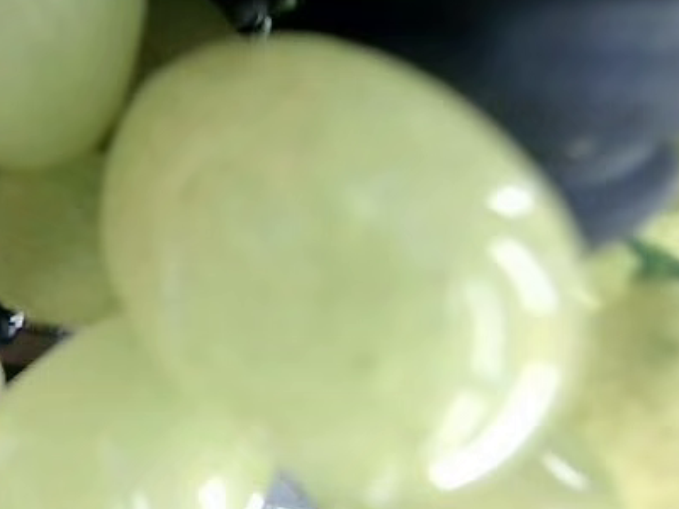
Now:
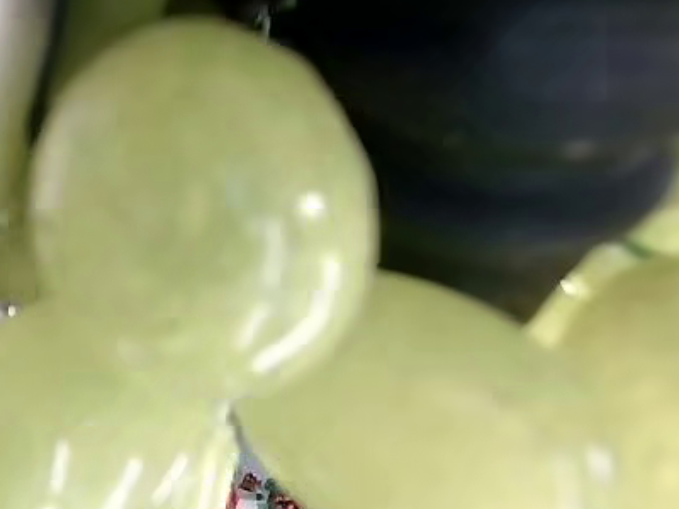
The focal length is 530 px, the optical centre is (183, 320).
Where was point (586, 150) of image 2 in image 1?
on the gripper
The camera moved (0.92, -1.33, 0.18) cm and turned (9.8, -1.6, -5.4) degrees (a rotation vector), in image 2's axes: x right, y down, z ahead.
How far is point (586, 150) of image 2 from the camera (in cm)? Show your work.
In image 1: it moves with the camera, so can't triangulate
Depth ≈ 5.3 cm
